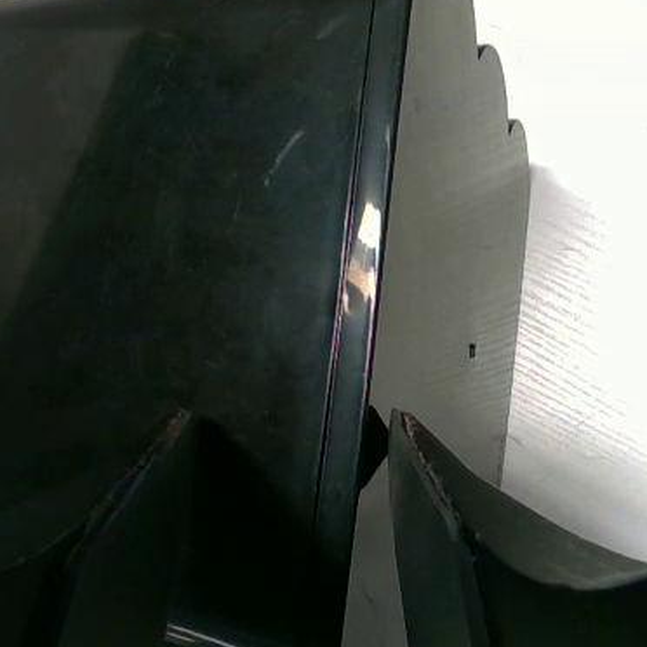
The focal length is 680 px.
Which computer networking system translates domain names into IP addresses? The Domain Name System (DNS)
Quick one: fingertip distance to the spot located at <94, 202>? About 7.7 centimetres.
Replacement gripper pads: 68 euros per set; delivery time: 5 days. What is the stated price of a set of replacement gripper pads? The stated price is 68 euros per set.
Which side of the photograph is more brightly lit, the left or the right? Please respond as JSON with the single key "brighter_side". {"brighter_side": "right"}
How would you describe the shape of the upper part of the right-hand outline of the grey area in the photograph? The upper part of the outline is scalloped, with rounded, wavy curves.
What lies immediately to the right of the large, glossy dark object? A grey and white surface
